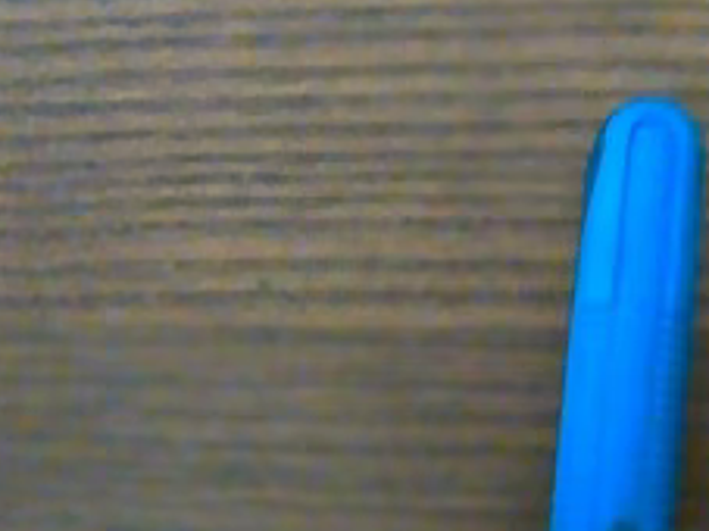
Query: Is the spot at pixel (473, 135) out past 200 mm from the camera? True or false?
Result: false
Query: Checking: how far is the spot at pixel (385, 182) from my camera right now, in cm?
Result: That's 10.7 cm.
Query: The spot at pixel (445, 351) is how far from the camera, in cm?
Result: Roughly 10.4 cm.
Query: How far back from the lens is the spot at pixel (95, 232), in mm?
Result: I'd estimate 111 mm.
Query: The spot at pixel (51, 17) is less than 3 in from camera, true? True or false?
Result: false
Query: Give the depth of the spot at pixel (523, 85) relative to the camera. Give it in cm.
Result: Its depth is about 10.6 cm.
